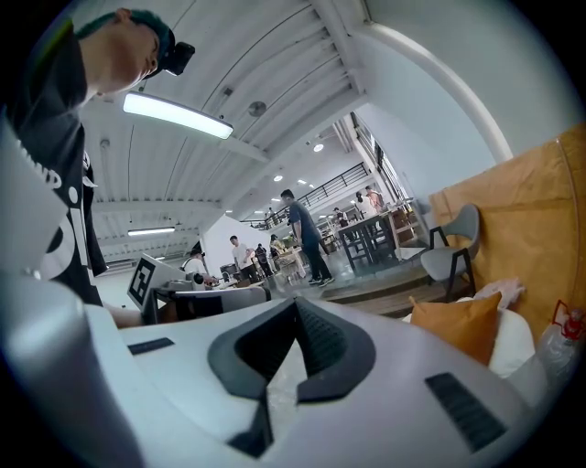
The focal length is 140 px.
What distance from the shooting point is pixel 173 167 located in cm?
166.8

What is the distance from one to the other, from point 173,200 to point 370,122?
169.42 inches

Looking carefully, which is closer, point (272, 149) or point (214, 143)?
point (214, 143)

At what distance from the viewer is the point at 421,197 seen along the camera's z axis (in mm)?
1630

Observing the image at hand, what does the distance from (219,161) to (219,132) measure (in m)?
0.902

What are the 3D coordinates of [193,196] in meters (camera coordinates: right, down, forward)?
(-2.227, -0.787, 2.636)

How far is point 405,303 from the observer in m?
1.094

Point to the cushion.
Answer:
[458, 323]

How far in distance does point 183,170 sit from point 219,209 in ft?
5.121

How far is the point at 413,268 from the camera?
4.641 feet

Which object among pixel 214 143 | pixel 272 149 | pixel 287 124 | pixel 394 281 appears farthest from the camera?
pixel 272 149

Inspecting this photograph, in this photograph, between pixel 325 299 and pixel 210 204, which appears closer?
pixel 325 299

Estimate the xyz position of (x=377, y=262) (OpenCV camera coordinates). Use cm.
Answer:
(136.0, 49.7, 202.5)

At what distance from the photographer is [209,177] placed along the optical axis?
7.650ft

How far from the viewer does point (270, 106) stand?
1.451 meters

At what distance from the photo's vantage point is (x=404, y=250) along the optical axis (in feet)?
6.366

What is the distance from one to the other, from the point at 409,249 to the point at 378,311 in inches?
50.96

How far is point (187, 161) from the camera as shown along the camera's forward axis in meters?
1.709
